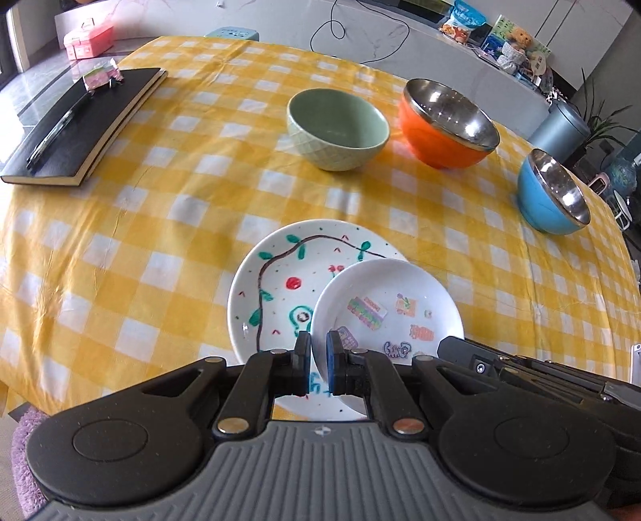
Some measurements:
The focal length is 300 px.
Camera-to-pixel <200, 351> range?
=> Roughly 0.185 m.
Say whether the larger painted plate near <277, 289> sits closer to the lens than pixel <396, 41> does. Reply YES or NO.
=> YES
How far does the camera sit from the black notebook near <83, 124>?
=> Roughly 0.220 m.
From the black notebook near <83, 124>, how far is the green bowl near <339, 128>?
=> They're about 0.285 m apart.
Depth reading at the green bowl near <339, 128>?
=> Roughly 0.286 m from the viewpoint.
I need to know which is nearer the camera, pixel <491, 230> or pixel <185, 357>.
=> Pixel <185, 357> sits closer.
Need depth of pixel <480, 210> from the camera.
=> 0.318 m or so.
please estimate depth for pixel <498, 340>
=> The depth is 0.243 m.
